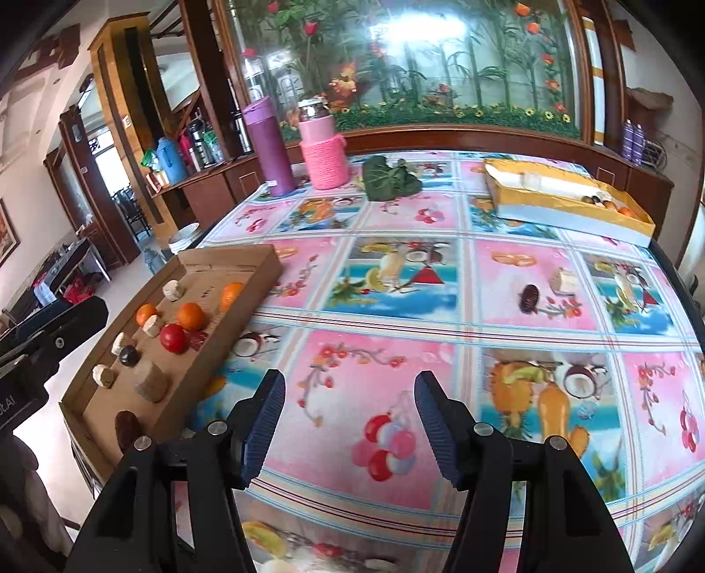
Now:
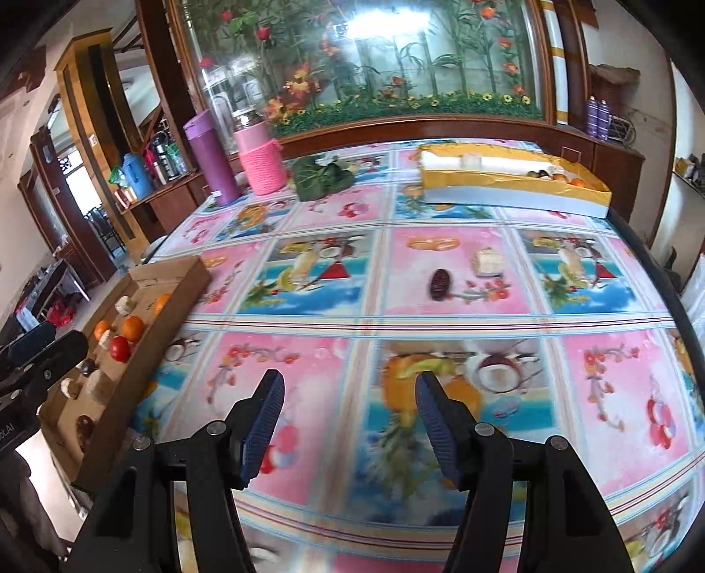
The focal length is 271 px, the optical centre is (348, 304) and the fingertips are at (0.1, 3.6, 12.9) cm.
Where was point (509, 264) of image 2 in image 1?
[579, 285]
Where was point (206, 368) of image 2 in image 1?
[294, 368]
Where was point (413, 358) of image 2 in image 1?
[514, 365]
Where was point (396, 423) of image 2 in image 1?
[506, 424]
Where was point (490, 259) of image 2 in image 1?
[568, 279]
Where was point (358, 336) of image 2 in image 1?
[463, 342]
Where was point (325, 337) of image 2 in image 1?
[429, 341]
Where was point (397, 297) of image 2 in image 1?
[492, 307]
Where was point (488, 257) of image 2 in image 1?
[567, 277]
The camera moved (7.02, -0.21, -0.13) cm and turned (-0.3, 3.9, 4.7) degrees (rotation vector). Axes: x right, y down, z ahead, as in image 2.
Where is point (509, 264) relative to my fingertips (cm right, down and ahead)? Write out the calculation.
In image 1: (579, 285)
Lens distortion: too large to triangulate
Estimated depth ≈ 22.3 cm
Right of the camera ≈ 15.3 cm
Down from the camera ≈ -3.8 cm
Offset = (right, down, depth) − fingertips = (15.3, -3.8, 22.3) − (0.1, 3.6, 12.9) = (15.2, -7.4, 9.4) cm
Between the fingers? no
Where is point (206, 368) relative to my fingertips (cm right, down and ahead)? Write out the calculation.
In image 1: (294, 368)
Lens distortion: too large to triangulate
Estimated depth ≈ 21.0 cm
Right of the camera ≈ -12.4 cm
Down from the camera ≈ 5.7 cm
Offset = (right, down, depth) − fingertips = (-12.4, 5.7, 21.0) − (0.1, 3.6, 12.9) = (-12.5, 2.1, 8.1) cm
Between the fingers? no
